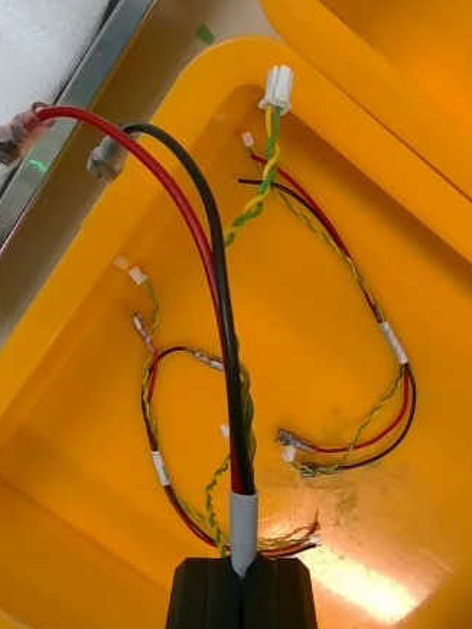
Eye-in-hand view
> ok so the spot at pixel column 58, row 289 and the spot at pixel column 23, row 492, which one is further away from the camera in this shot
spot at pixel column 23, row 492
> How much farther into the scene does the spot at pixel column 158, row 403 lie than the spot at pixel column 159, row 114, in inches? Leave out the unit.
4.6
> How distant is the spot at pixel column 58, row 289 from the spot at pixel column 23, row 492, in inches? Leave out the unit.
7.0
